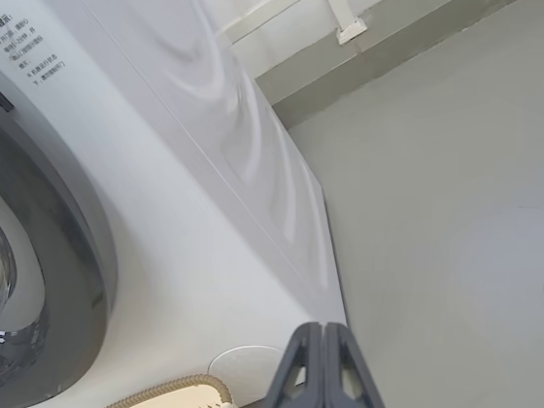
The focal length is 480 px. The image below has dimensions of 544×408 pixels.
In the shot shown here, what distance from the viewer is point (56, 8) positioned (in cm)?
33.5

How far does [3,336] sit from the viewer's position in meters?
0.458

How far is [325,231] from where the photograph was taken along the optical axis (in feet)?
2.364

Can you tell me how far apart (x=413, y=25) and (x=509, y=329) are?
29.14 inches

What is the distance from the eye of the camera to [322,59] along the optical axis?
3.614ft

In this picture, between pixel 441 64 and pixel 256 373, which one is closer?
pixel 256 373

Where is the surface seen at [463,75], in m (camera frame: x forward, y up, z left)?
(0.908, 0.244, -0.366)

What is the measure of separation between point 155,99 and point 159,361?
0.290m

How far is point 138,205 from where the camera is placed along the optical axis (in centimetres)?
40.9

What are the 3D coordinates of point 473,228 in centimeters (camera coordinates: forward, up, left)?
(60.7, -3.3, -26.6)

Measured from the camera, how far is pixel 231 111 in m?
0.567

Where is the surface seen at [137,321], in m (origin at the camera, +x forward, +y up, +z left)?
(0.488, -0.121, 0.138)

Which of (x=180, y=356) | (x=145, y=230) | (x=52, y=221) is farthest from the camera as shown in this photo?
(x=180, y=356)

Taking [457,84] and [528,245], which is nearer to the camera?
[528,245]

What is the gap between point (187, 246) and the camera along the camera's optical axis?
17.11 inches

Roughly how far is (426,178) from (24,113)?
56.3cm

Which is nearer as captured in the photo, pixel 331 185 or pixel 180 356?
pixel 180 356

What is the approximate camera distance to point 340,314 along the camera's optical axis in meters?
0.581

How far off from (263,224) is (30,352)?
0.255 m

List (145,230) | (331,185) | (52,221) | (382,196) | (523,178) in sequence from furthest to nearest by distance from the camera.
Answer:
1. (331,185)
2. (382,196)
3. (523,178)
4. (145,230)
5. (52,221)

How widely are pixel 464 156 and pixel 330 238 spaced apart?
0.244 metres

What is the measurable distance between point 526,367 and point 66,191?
44.1 cm

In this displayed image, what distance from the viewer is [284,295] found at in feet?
1.542
